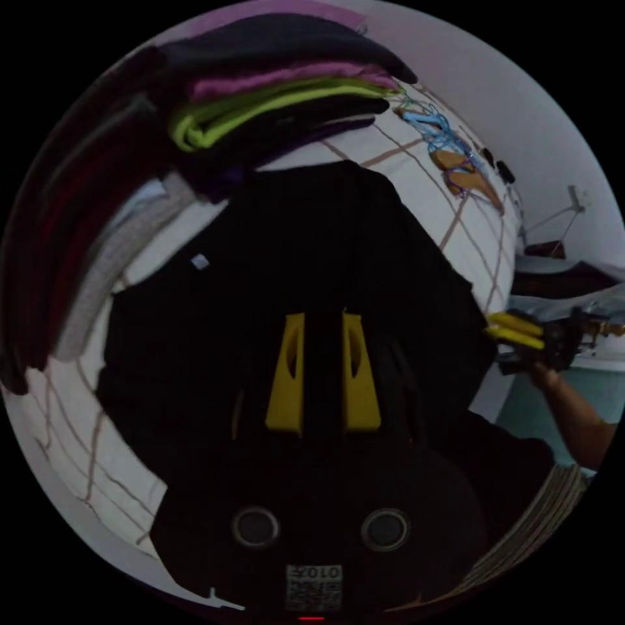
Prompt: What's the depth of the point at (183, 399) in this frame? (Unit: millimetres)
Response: 191 millimetres.

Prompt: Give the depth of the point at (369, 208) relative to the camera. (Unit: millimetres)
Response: 258 millimetres.

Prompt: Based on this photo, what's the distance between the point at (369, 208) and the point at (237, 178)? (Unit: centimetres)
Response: 20.3 centimetres.

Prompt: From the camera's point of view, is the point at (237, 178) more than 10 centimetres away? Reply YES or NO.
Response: YES.

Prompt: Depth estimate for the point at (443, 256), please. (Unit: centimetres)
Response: 29.1 centimetres.

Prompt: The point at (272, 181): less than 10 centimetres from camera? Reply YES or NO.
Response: NO.

